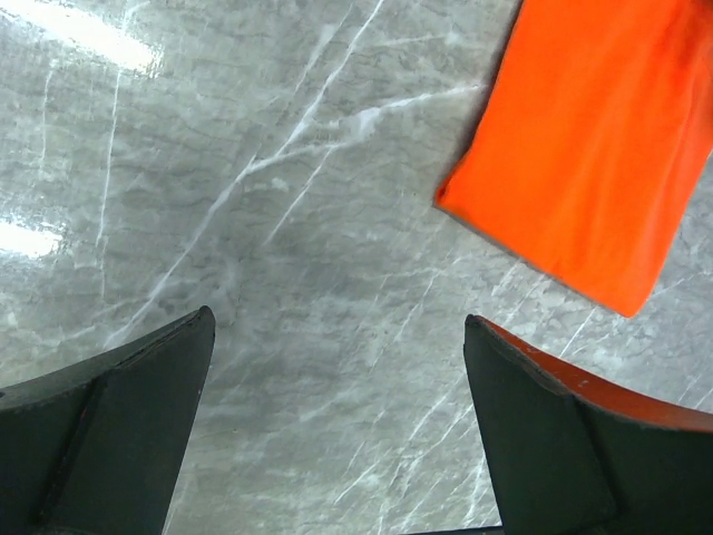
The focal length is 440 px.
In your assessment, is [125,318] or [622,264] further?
[622,264]

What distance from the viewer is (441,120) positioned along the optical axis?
24.3cm

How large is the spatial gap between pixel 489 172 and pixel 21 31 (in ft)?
0.716

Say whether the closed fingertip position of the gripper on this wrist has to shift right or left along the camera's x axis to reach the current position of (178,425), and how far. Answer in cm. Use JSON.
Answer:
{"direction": "left", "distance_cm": 4.3}

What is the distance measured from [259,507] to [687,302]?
1.422ft

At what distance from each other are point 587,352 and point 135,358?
1.221 feet

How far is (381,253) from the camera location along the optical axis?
250 mm

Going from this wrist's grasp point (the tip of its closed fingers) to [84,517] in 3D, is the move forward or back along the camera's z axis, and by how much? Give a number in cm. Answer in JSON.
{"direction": "back", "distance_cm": 6.8}

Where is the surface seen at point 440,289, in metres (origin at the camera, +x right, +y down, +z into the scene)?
(0.054, 0.012, 0.277)

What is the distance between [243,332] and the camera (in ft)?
0.741

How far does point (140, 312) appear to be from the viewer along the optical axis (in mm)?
200

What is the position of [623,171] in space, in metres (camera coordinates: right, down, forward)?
(0.188, -0.069, 0.302)

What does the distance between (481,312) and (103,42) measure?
256 mm

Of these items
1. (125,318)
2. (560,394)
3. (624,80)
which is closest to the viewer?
(560,394)

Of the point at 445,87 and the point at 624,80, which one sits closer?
the point at 445,87

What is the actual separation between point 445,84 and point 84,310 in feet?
0.694

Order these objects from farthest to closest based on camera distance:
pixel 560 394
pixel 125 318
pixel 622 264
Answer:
pixel 622 264 → pixel 125 318 → pixel 560 394

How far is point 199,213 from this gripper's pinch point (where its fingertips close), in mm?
93

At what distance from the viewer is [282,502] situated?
0.269 meters

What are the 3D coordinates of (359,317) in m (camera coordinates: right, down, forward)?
(0.003, 0.027, 0.255)

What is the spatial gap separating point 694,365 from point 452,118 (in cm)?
43.1

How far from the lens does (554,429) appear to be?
0.268 feet

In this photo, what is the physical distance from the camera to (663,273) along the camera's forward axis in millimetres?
390

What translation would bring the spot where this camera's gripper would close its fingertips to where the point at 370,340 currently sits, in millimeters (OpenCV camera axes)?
(15, 25, 115)

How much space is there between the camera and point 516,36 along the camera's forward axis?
0.789 feet

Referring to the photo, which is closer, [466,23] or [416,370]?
[466,23]

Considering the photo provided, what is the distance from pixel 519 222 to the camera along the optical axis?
0.269 meters
